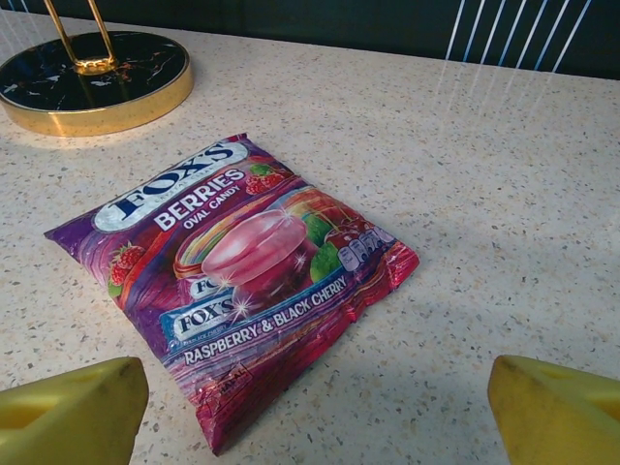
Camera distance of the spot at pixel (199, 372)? About 148 mm.
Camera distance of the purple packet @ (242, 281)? About 165 mm.
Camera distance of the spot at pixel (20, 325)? About 182 mm.
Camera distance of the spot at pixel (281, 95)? About 336 mm.
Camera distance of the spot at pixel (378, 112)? About 322 mm.
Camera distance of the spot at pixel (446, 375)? About 171 mm.
